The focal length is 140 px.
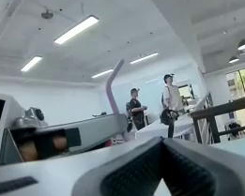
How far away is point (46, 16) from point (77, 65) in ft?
15.559

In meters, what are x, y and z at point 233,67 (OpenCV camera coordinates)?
(5.222, -1.348, 5.285)

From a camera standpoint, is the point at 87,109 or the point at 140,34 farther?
the point at 87,109

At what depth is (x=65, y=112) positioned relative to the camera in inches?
245.40

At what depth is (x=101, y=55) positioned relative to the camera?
6142mm

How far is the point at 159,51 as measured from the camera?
581.6 centimetres

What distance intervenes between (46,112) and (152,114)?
4239 mm

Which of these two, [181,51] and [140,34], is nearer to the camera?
[140,34]

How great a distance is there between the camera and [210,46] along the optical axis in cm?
553.7

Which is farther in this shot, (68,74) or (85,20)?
(68,74)

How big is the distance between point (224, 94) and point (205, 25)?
360.8 centimetres

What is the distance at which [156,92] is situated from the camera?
19.496ft

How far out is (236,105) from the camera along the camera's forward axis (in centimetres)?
89.5

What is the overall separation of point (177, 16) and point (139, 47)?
175.14 inches

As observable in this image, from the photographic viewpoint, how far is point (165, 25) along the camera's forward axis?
167.71 inches

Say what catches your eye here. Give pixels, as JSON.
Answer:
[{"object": "straw", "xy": [110, 94]}]

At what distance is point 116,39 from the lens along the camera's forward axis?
491.3 cm

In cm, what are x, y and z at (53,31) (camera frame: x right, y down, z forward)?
(-207.7, -178.7, 382.7)
